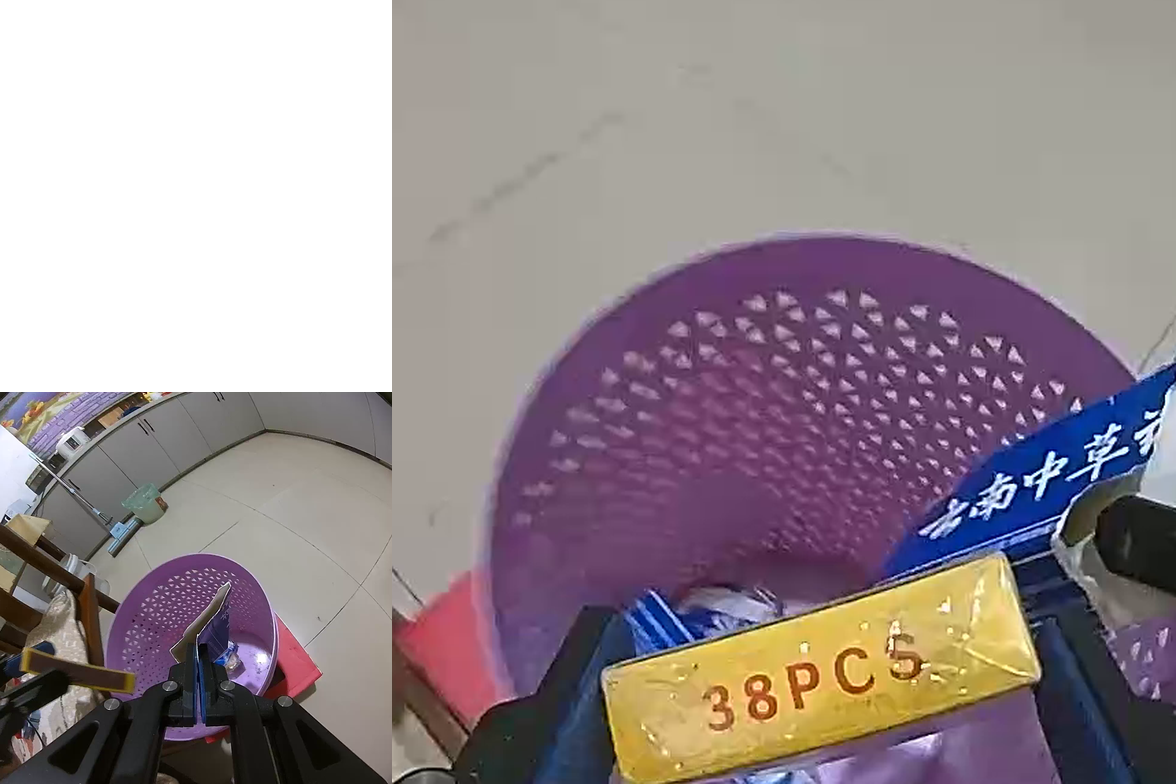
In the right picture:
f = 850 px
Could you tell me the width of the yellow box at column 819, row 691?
1.7 cm
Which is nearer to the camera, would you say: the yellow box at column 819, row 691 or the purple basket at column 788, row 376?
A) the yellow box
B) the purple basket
A
